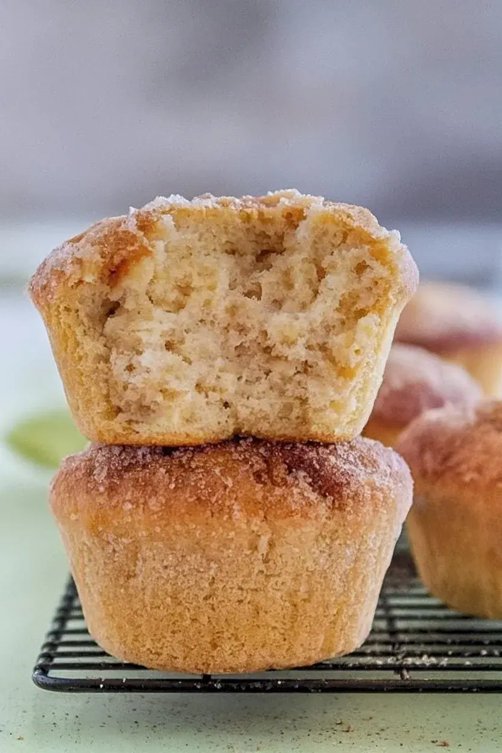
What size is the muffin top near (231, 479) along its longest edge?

Best guess, 0.061 m.

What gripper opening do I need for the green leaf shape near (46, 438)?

0.023 m

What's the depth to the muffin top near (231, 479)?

0.191 m or so.

